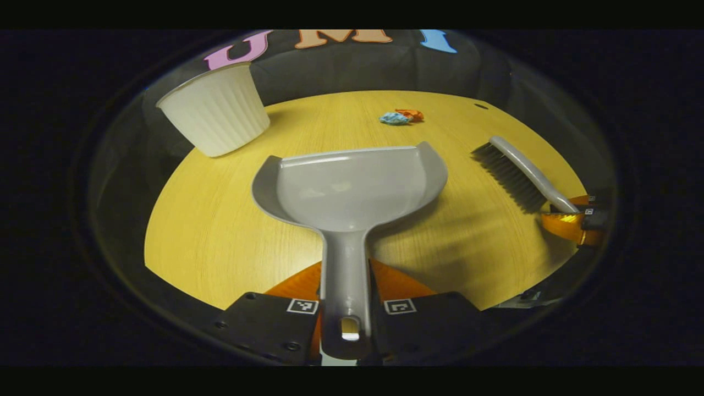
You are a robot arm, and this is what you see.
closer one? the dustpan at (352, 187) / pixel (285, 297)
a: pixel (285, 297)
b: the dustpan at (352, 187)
a: pixel (285, 297)
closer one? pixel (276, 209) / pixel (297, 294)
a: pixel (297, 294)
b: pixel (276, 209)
a: pixel (297, 294)
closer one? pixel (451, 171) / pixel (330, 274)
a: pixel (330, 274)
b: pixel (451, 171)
a: pixel (330, 274)
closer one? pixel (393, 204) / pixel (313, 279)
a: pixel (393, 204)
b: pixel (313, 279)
b: pixel (313, 279)
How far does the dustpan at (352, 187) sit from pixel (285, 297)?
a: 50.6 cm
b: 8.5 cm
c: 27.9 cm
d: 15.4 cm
d: 15.4 cm
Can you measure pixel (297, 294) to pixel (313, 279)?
2.0 cm
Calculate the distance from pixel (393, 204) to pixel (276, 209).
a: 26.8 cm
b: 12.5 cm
b: 12.5 cm
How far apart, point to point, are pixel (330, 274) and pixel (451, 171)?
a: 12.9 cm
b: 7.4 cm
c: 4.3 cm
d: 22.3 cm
d: 22.3 cm
